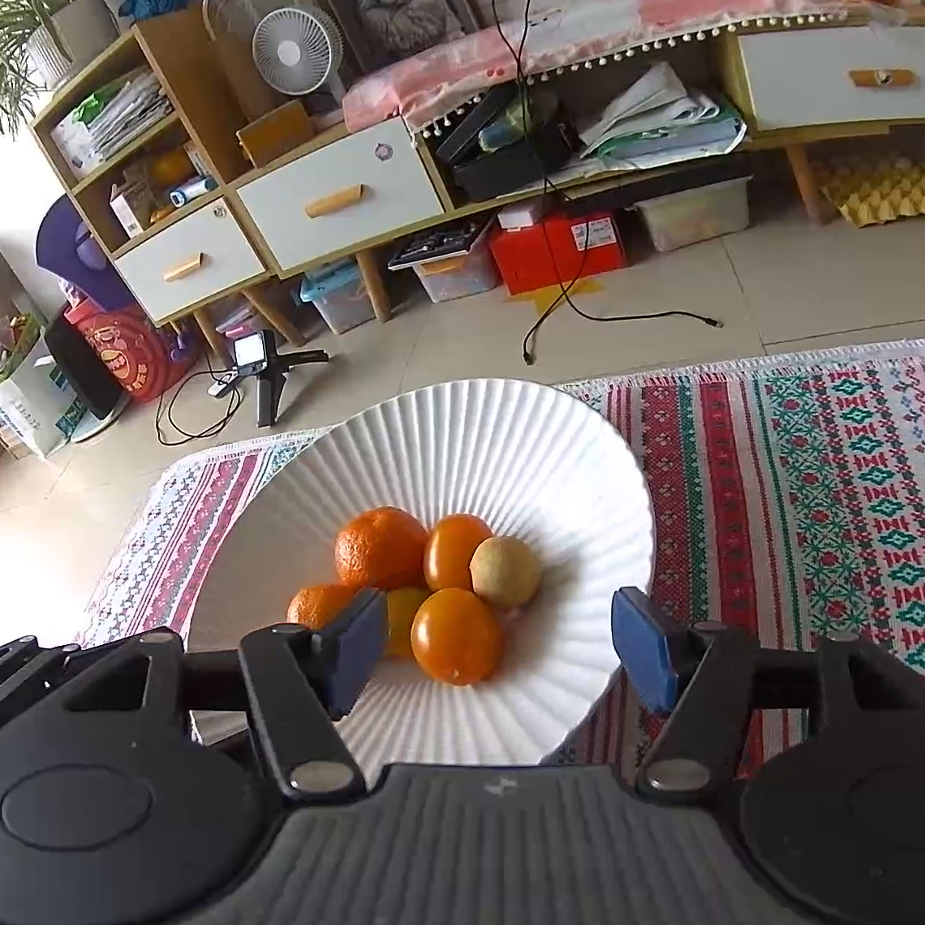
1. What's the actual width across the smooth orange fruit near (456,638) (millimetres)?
24
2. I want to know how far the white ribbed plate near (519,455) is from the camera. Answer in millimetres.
202
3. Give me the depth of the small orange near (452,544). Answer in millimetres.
179
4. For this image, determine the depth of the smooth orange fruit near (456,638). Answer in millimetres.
154
